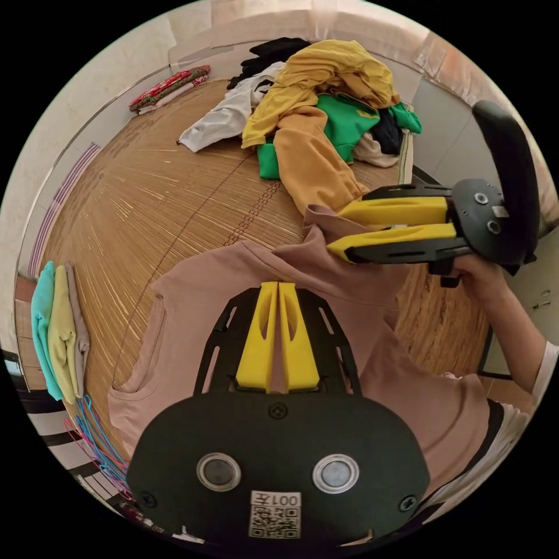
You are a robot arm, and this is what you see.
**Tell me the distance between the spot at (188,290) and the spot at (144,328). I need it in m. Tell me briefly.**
Somewhere around 0.105 m.

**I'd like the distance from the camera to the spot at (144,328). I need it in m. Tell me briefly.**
0.185 m.

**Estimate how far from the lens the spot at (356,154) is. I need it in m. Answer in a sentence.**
The depth is 0.229 m.

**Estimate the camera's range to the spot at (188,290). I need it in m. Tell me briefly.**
About 0.184 m from the camera.

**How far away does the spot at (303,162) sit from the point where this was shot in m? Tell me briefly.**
0.175 m.

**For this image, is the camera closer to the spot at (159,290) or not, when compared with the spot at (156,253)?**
Yes

